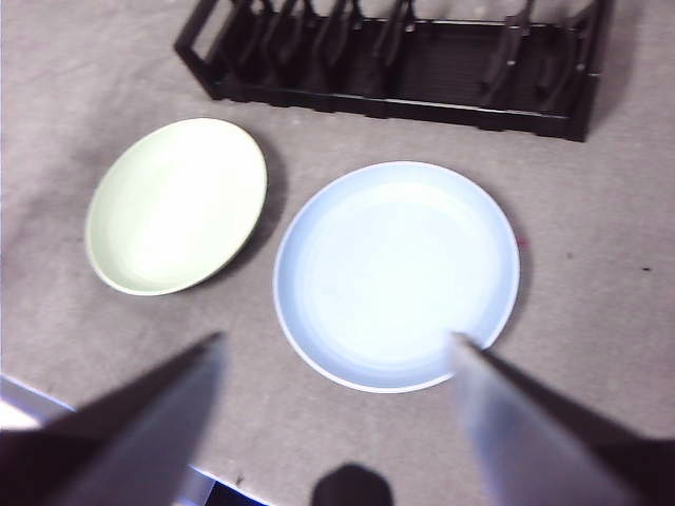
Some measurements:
Let me know the depth of the blue plate at pixel (397, 273). (Unit: mm) No need to be exact.
405 millimetres or so.
Let me know the depth of the green plate at pixel (176, 203). (Unit: mm) No need to be exact.
503 millimetres or so.
Let me know the depth of the plate rack. (Unit: mm) No need to be exact.
486 millimetres or so.
Is the blue plate at pixel (397, 273) small enough across to fit a 400 millimetres opening? True or false?
true
Width of the green plate at pixel (176, 203) greater than 500 millimetres? True or false?
false
